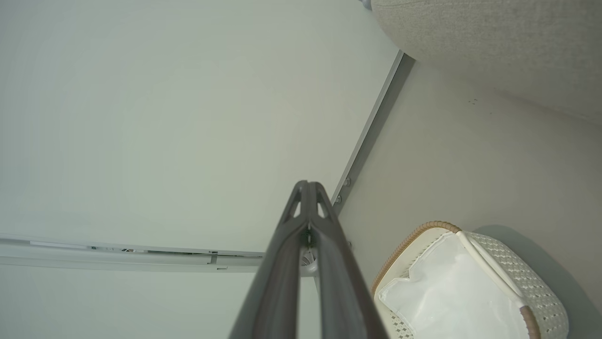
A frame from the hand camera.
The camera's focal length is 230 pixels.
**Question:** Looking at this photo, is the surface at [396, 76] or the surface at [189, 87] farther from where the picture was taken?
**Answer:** the surface at [396, 76]

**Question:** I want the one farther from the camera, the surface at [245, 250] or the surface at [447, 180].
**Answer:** the surface at [245, 250]

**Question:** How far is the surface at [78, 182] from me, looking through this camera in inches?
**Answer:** ~26.6 inches

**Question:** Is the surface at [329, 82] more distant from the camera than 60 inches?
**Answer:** no

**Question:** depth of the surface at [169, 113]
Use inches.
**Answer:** ~24.6 inches

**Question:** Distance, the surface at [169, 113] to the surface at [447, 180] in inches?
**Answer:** ~28.4 inches

